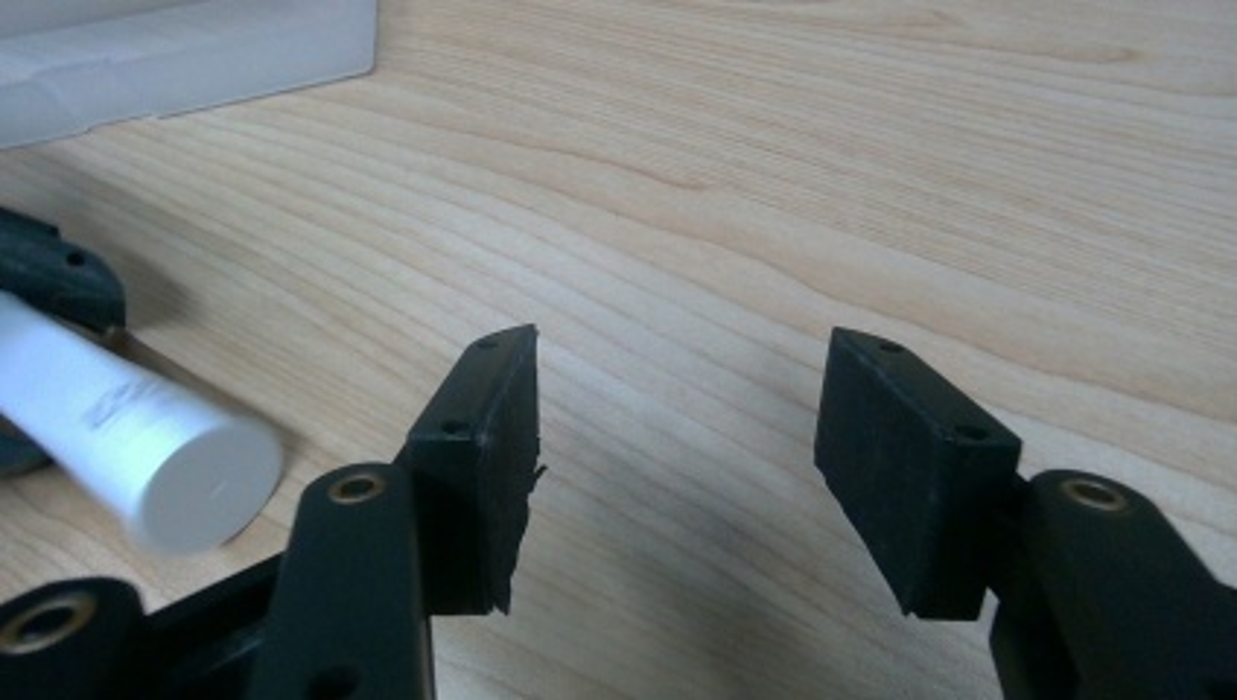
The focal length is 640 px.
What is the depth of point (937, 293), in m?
0.14
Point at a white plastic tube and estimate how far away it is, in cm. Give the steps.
Position in the image: (170, 459)
Edge pixels: (86, 489), (146, 372)
Size in pixels = √((146 - 86)² + (489 - 372)²) = 131 px
Actual size ≈ 2.3 cm
Depth = focal length × actual size / size in pixels = 640 × 2.3 / 131 = 11.2 cm
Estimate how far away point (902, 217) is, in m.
0.15
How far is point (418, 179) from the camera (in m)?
0.18
